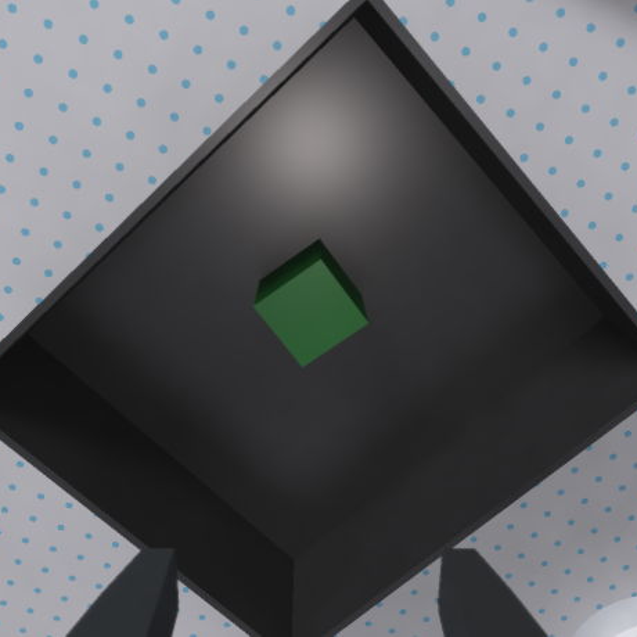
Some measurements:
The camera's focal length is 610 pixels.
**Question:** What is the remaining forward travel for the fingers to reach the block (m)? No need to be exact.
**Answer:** 0.14

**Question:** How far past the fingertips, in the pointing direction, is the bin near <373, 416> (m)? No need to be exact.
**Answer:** 0.17

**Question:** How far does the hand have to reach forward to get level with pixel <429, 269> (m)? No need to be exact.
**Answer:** 0.17

